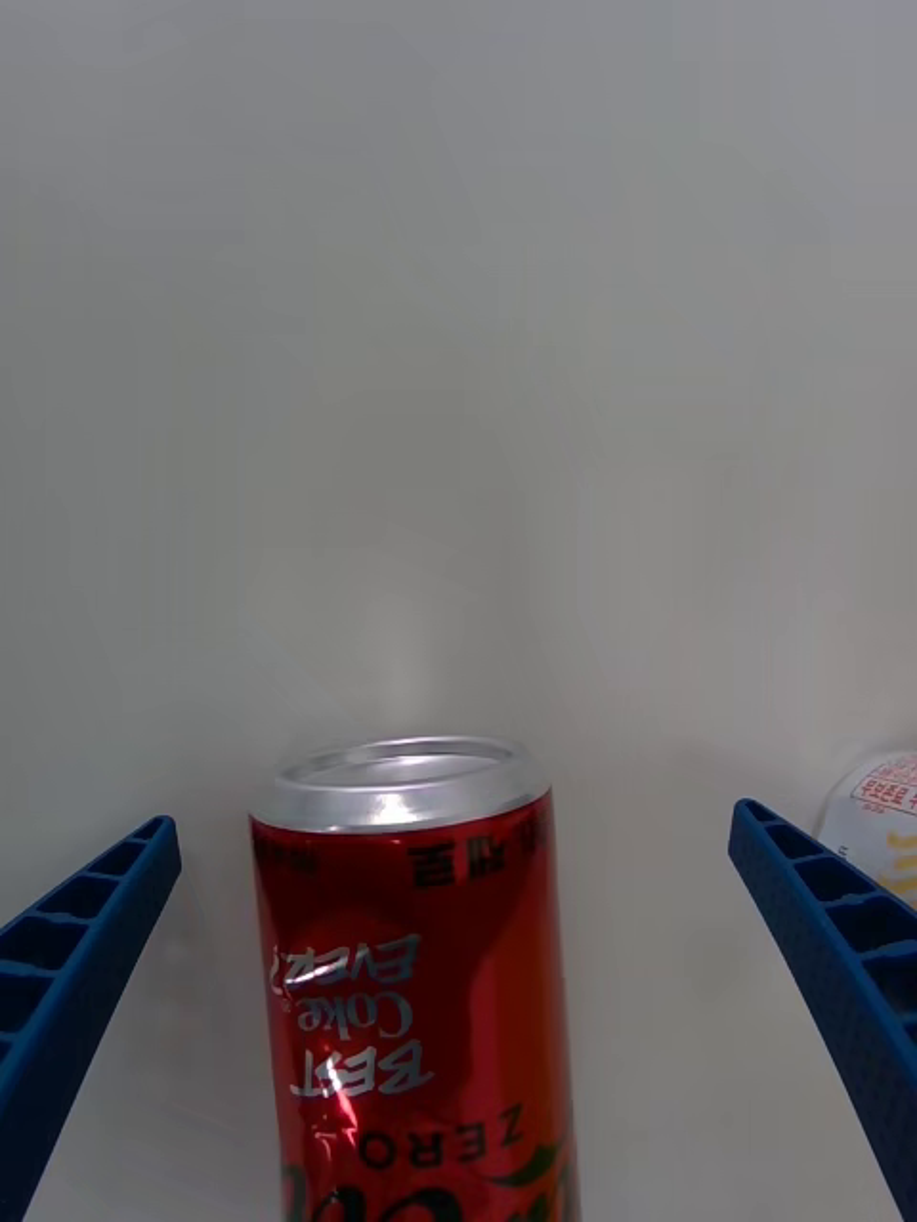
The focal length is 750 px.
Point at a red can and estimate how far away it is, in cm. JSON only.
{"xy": [421, 991], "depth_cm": 10.7}
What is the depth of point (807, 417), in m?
0.190
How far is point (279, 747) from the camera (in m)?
0.155
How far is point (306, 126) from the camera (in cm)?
15.9
